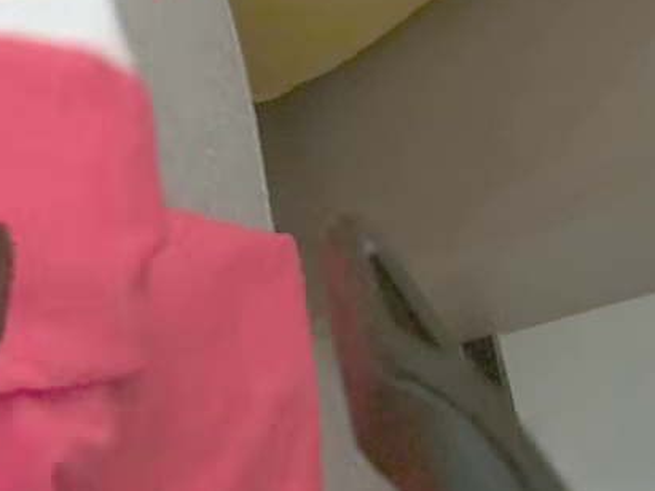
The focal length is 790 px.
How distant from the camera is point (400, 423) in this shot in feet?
0.28

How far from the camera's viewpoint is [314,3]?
0.53 meters

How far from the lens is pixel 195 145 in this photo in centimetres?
29.8

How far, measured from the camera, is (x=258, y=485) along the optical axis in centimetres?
22.7

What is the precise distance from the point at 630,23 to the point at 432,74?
5.91 inches

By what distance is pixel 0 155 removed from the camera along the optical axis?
0.664 ft

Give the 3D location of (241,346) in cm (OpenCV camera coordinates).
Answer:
(-2.6, 3.1, 24.2)

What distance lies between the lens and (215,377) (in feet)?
0.75

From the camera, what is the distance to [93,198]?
0.705ft

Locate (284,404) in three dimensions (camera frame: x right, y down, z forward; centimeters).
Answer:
(-1.4, 4.8, 24.6)

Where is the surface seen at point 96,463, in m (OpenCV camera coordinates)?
(-0.056, 0.054, 0.190)

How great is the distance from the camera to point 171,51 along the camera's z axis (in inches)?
12.29

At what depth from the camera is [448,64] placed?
62.2cm
